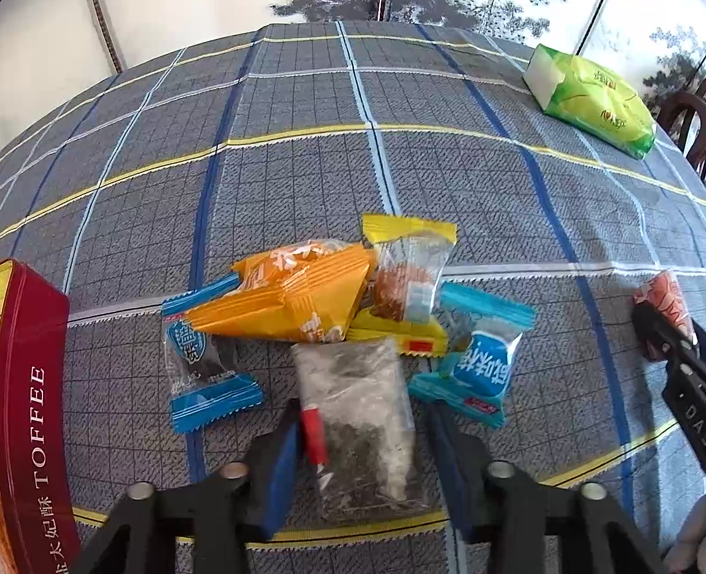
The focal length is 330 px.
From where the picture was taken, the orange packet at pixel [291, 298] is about 11 centimeters away.
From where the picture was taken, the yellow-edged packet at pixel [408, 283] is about 13 centimeters away.
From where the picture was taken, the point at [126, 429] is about 12 centimeters away.
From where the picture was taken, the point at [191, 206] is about 17 centimeters away.
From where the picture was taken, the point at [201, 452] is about 11 centimeters away.
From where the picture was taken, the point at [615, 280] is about 16 centimeters away.
